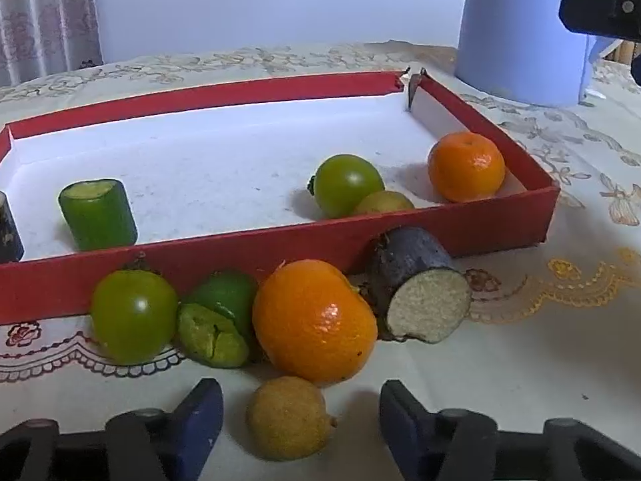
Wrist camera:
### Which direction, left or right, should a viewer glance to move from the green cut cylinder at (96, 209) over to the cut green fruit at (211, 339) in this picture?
Right.

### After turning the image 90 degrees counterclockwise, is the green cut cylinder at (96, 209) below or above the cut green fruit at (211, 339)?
Below.

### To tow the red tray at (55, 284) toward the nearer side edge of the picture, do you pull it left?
Yes.

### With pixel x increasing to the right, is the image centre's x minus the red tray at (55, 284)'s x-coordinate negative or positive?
Positive.

